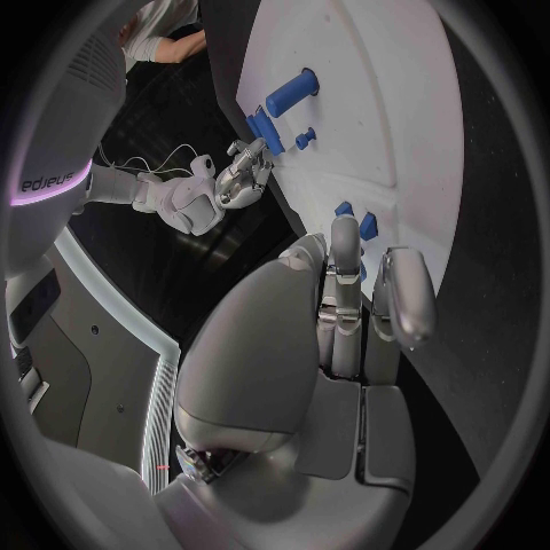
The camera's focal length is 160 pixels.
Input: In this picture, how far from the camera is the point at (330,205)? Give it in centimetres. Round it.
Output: 21 centimetres
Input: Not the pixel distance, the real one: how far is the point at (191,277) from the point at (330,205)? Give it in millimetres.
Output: 989 millimetres
